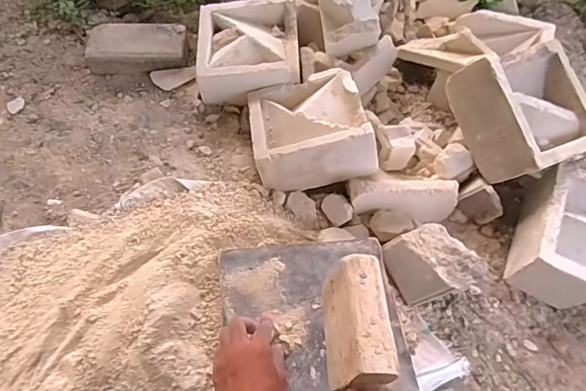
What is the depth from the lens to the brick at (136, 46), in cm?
98.3
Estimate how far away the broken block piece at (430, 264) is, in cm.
70.3
